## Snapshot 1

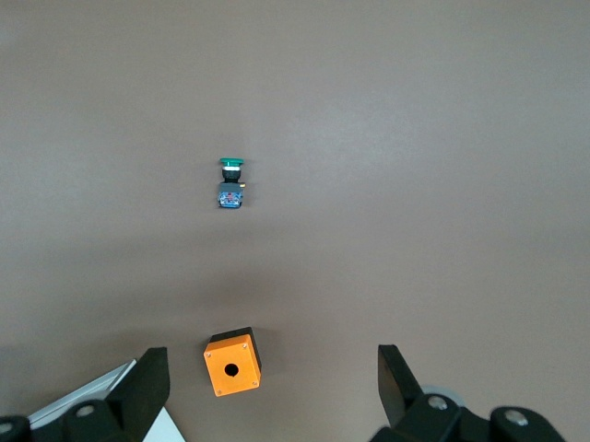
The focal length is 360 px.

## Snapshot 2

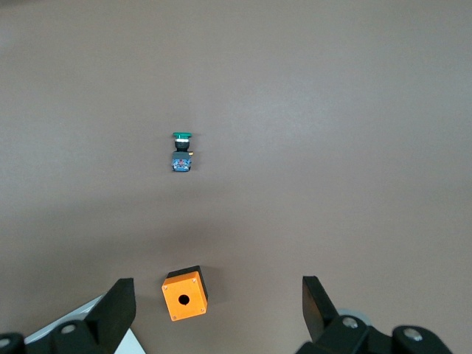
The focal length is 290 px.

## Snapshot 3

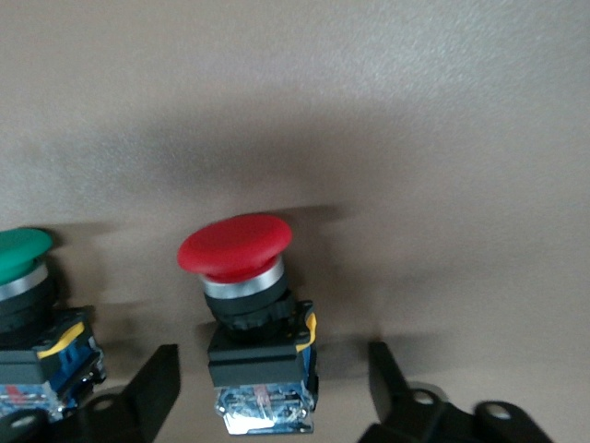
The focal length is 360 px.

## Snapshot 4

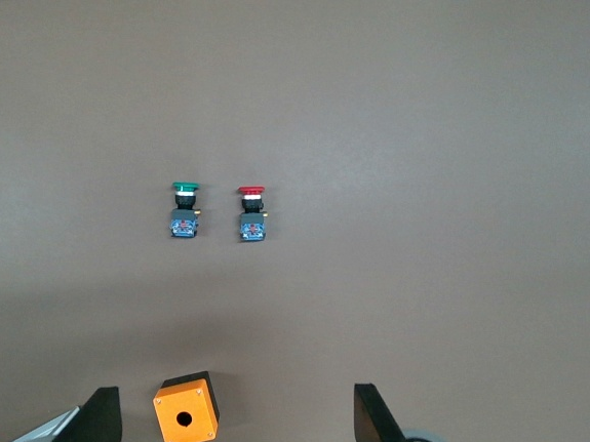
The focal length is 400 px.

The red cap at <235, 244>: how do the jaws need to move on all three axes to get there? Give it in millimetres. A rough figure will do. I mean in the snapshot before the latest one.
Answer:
The TCP reaches the red cap at <235, 244> after a tool-frame translation of 11 mm left, 57 mm up and 35 mm back.
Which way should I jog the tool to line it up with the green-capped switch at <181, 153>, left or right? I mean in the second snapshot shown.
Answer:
With respect to the fingers, the green-capped switch at <181, 153> is located on the left.
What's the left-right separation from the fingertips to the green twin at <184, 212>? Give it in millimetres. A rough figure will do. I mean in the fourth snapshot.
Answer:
The lateral shift required before the jaws line up with the green twin at <184, 212> is 97 mm left.
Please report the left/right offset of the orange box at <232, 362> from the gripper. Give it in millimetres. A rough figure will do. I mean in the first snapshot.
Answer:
Relative to the jaws, the side-to-side position of the orange box at <232, 362> is 89 mm left.
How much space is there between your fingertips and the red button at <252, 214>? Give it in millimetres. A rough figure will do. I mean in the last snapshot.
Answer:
The red button at <252, 214> lies roughly 415 mm from the fingertips.
